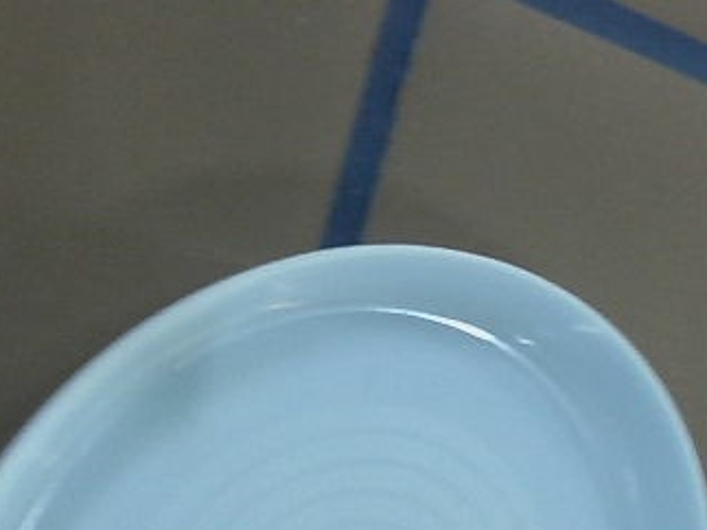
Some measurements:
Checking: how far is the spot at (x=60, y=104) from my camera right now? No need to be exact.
~21 centimetres.
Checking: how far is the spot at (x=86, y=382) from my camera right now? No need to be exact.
~19 centimetres.
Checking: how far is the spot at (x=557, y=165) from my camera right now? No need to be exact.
~25 centimetres.
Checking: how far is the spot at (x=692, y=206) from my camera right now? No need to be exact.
~27 centimetres.
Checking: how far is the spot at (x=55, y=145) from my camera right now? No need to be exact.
~21 centimetres.
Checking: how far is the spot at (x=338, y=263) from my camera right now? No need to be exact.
~21 centimetres.
